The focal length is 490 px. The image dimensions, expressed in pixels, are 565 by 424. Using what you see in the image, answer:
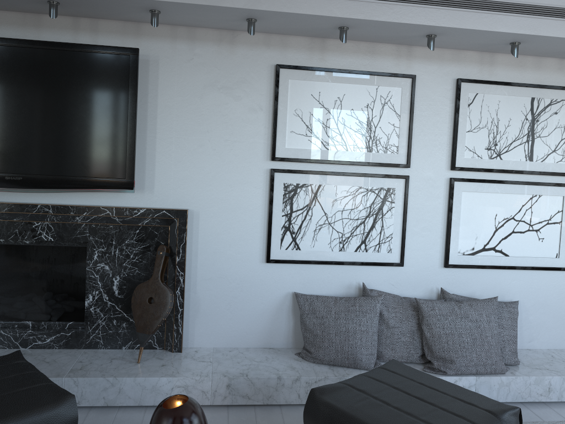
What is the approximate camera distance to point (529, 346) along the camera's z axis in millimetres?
2948

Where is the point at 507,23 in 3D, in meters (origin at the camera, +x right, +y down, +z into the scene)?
(1.11, -0.83, 2.41)

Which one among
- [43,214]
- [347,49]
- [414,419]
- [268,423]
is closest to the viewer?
[414,419]

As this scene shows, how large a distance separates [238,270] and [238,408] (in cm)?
70

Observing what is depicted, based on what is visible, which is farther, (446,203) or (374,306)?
(446,203)

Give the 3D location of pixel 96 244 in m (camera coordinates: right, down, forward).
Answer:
(-0.98, 0.27, 2.57)

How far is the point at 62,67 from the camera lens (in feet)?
7.94

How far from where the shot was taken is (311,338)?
259cm

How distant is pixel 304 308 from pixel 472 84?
1585 millimetres

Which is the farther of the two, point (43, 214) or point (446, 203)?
point (446, 203)

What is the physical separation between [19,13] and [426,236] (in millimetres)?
2488

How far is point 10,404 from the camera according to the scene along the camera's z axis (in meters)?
1.56

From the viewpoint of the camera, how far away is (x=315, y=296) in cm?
270

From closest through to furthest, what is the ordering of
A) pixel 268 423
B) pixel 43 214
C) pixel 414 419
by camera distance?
pixel 414 419 < pixel 268 423 < pixel 43 214

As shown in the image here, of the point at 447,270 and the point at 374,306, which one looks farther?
the point at 447,270

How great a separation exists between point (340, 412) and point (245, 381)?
32.0 inches

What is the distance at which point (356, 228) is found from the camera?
276 centimetres

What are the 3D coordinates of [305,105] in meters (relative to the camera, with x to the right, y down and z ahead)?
(0.13, -0.47, 2.68)

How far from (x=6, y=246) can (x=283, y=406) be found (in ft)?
5.39

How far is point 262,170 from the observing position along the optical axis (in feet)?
8.82

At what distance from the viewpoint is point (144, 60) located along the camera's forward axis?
8.46 feet

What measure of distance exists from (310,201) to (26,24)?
5.70ft

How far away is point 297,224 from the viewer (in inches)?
107
